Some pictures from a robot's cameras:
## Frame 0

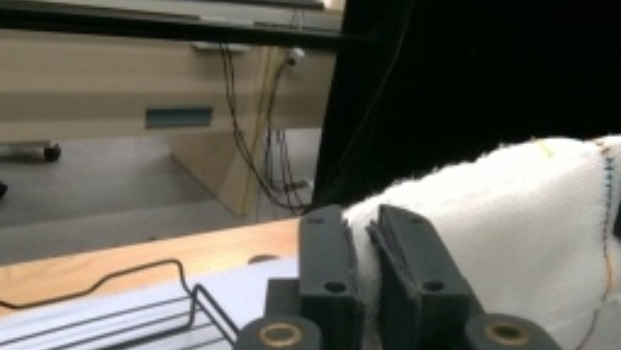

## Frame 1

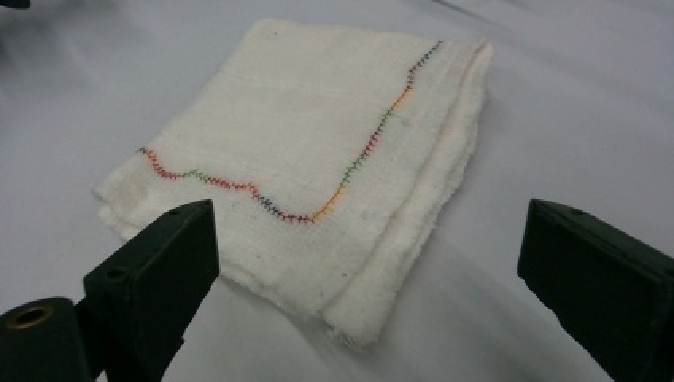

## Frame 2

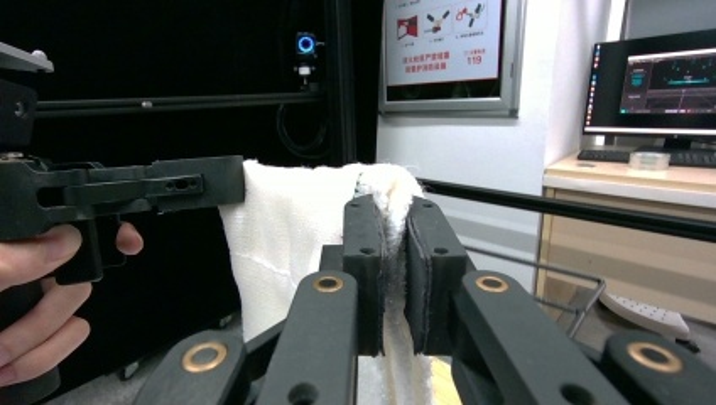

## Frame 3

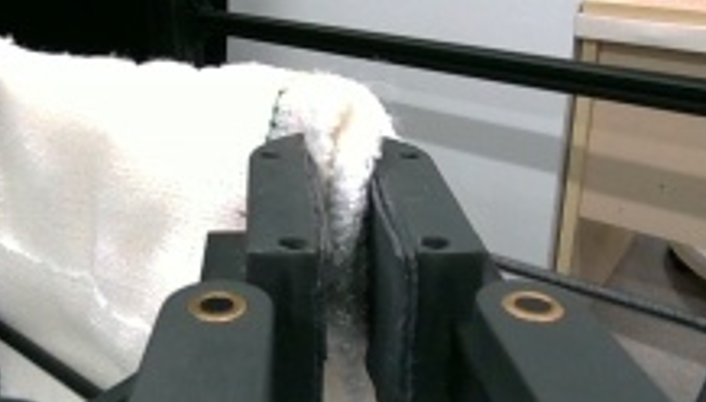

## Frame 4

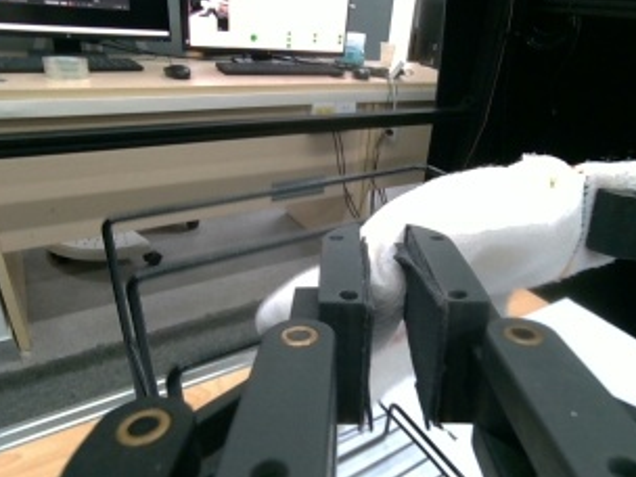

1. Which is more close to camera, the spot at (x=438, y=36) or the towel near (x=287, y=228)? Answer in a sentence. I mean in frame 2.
Of the two, the spot at (x=438, y=36) and the towel near (x=287, y=228), the one nearest the camera is the towel near (x=287, y=228).
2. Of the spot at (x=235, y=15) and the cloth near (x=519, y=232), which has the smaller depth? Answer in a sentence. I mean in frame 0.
Weighing the spot at (x=235, y=15) against the cloth near (x=519, y=232) for camera distance, the nearer is the cloth near (x=519, y=232).
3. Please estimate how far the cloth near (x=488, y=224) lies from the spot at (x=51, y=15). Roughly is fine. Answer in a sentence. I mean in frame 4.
Taking depth into account, the cloth near (x=488, y=224) and the spot at (x=51, y=15) are 163 cm apart.
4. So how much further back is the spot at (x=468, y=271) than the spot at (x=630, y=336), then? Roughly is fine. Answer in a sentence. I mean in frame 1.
Along the depth axis, the spot at (x=468, y=271) lies beyond the spot at (x=630, y=336) by 6 cm.
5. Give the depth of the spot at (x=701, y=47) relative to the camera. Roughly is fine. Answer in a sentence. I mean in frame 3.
Looking through the camera, the spot at (x=701, y=47) is about 113 cm away.
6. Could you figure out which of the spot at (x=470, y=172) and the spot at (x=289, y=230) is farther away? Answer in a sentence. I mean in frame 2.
Of the spot at (x=470, y=172) and the spot at (x=289, y=230), the one sitting further away is the spot at (x=470, y=172).
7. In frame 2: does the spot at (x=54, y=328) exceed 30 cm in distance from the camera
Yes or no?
No
